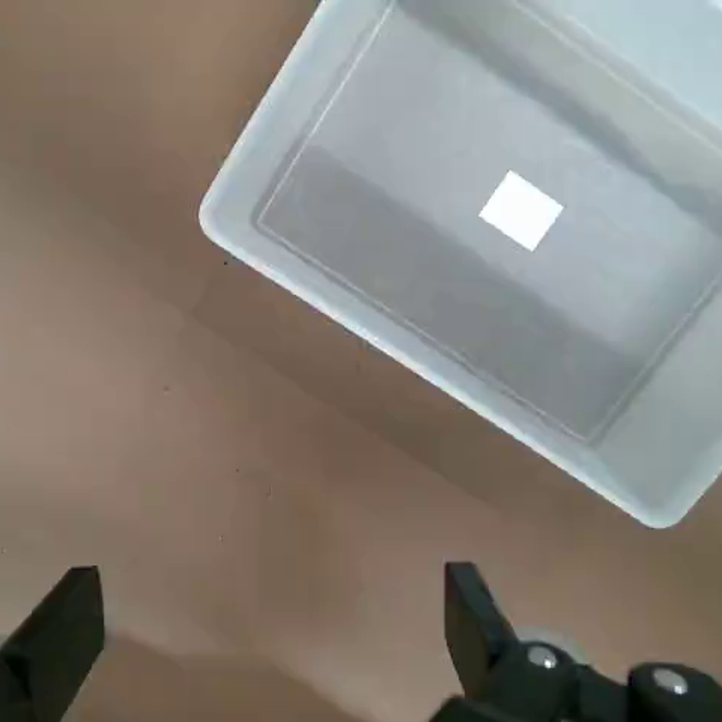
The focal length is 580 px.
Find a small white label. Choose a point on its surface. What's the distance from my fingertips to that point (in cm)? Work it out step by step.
Where the fingertips would meet: at (278, 567), depth ~ 15.6 cm
Small white label: at (516, 209), depth ~ 39.1 cm
Forward = object depth - fingertip depth = 39.1 - 15.6 = 23.5 cm
Right of the fingertips ~ 14.8 cm
Down from the fingertips ~ -15.8 cm
Total distance = sqrt(forward**2 + right**2 + down**2) = sqrt(23.5**2 + 14.8**2 + (-15.8)**2) = 32.0 cm
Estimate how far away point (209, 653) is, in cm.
47.3
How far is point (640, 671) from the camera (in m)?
0.09
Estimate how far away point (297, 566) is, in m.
0.45
